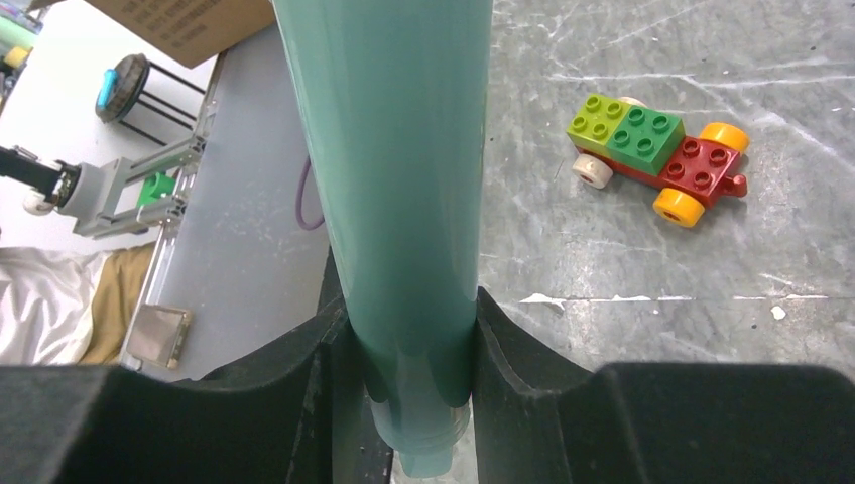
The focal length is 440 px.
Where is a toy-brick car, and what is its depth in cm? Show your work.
Location: (630, 140)
Endpoints: (571, 139), (746, 186)
Span in the image = √((746 - 571)² + (186 - 139)²) = 181 px
Actual span ≈ 10.6 cm
Depth = focal length × actual span / span in the image = 440 × 10.6 / 181 = 25.8 cm
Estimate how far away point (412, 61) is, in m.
0.065
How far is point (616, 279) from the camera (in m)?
0.293
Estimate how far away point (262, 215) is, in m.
0.574
